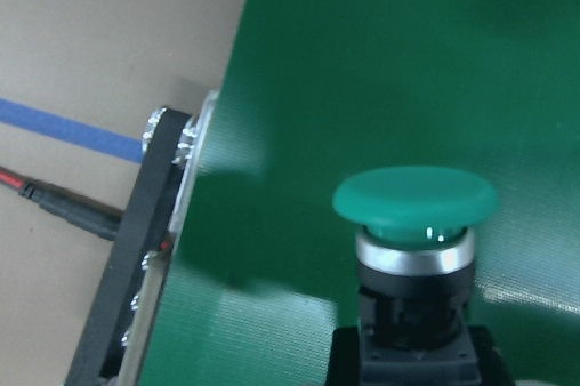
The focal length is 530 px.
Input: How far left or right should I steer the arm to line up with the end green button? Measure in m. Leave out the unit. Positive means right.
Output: -0.003
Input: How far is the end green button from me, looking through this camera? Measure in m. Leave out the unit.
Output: 0.123
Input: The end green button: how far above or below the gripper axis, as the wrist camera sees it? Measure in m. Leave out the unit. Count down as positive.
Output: -0.053
